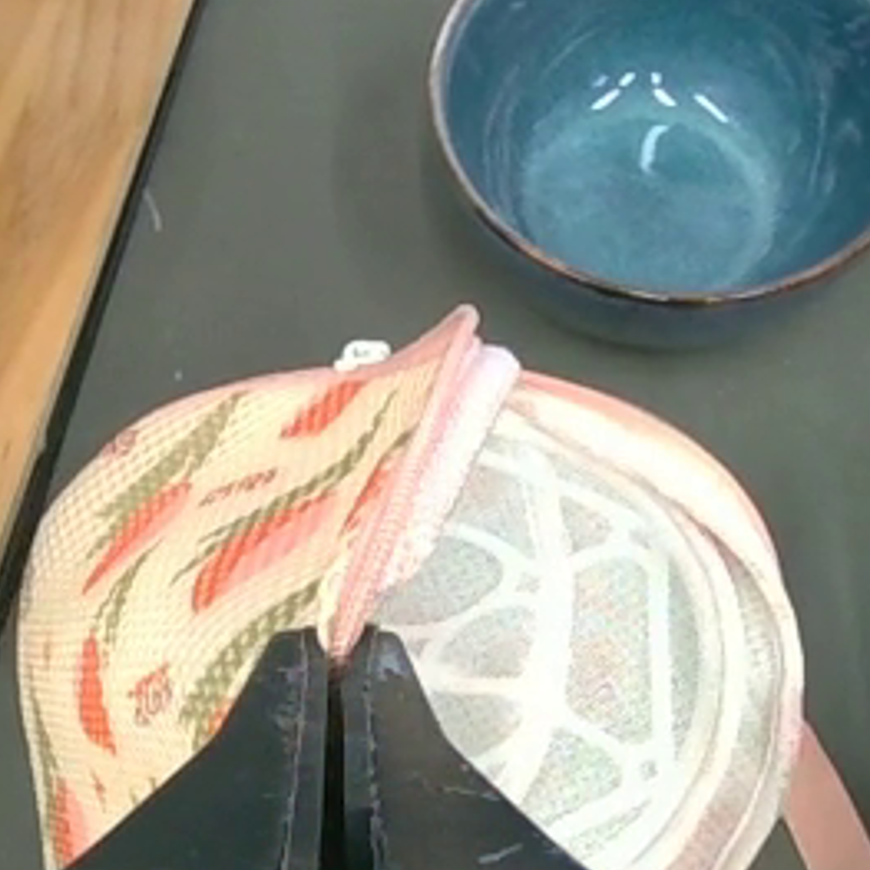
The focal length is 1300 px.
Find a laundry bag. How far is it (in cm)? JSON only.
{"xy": [573, 577], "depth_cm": 18.6}
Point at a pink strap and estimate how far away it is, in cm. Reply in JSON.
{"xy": [825, 825], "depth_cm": 35.2}
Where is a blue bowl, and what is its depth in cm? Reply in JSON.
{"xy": [679, 100], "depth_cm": 42.5}
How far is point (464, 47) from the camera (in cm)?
38.4
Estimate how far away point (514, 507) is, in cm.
18.7
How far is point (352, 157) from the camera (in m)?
0.443
